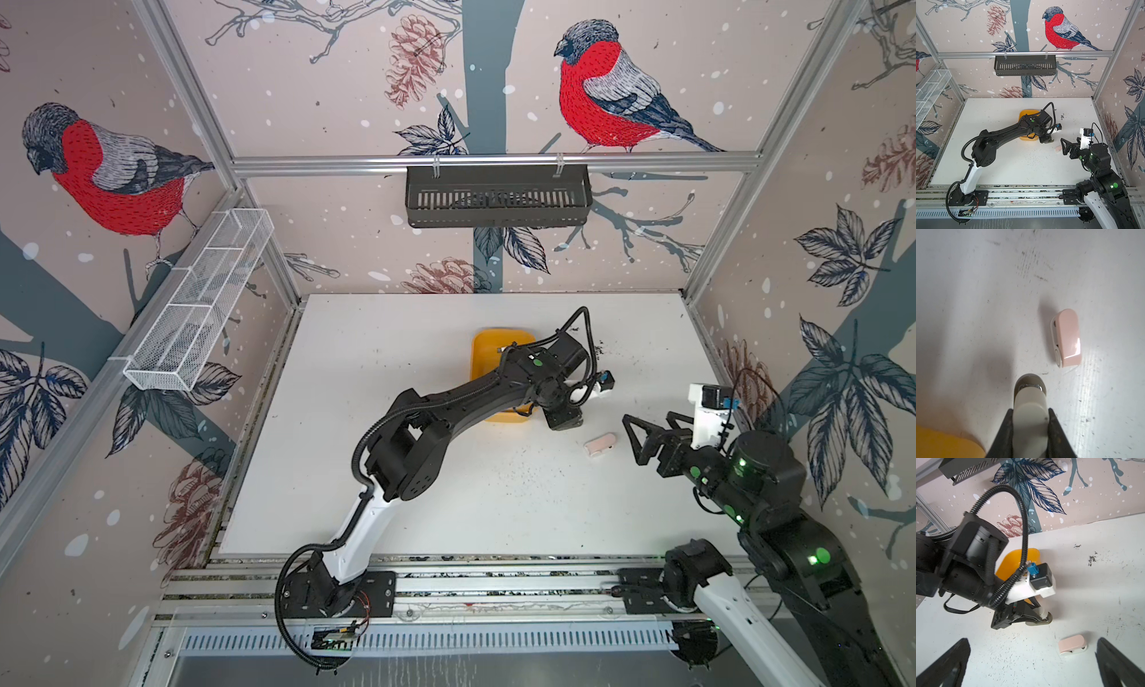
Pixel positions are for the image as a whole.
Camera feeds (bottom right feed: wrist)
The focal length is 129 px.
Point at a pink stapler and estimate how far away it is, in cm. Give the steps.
Location: (1072, 644)
Edges: (1059, 649), (1086, 641)
Size in the image = √((1086 − 1059)² + (649 − 641)²) = 28 px
Real size ≈ 6.4 cm
Distance from the camera = focal length × real size ÷ size in the image = 129 × 6.4 ÷ 28 = 29.5 cm
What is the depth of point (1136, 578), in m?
0.36
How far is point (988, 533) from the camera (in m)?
0.18
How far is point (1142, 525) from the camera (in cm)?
46.8
